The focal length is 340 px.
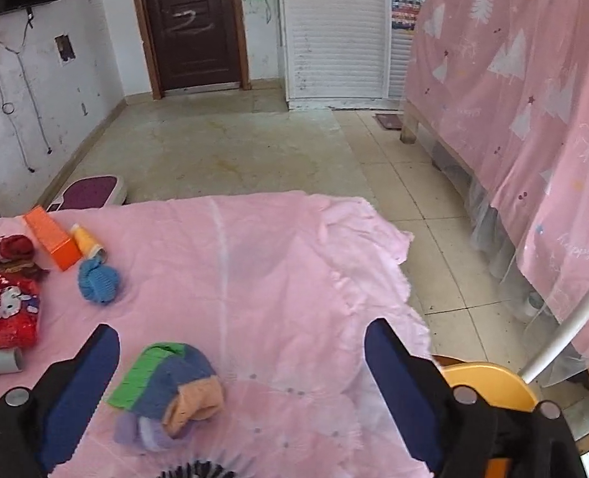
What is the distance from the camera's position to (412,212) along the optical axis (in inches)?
59.88

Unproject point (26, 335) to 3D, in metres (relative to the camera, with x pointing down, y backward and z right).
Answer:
(0.069, -0.172, -0.179)

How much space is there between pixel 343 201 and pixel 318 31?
2.234 meters

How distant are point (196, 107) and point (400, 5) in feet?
5.894

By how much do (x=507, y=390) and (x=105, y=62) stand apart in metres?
3.088

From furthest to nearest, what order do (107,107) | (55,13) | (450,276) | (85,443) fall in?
1. (107,107)
2. (55,13)
3. (450,276)
4. (85,443)

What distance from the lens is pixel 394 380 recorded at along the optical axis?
0.292ft

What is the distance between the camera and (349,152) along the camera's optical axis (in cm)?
193.0

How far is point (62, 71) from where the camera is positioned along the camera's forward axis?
1.617 meters

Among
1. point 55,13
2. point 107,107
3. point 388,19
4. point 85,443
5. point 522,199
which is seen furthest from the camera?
point 107,107

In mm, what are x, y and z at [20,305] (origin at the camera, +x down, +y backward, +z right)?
(48, -177, -188)

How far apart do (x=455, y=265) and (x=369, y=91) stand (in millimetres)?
1634

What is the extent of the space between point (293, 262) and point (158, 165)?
183.7 cm

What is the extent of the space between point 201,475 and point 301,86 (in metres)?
2.512

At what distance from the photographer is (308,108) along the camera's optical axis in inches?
95.17

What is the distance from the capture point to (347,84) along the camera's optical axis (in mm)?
2328

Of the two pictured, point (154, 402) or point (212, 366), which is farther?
point (212, 366)

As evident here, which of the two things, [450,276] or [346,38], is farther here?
[346,38]

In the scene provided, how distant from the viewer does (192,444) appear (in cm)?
14.8

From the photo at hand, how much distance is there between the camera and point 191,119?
232.9 centimetres

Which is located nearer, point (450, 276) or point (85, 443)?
point (85, 443)

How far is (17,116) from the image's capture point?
1219 mm

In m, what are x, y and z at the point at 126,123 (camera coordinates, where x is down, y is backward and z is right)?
(-0.924, -2.338, -1.304)
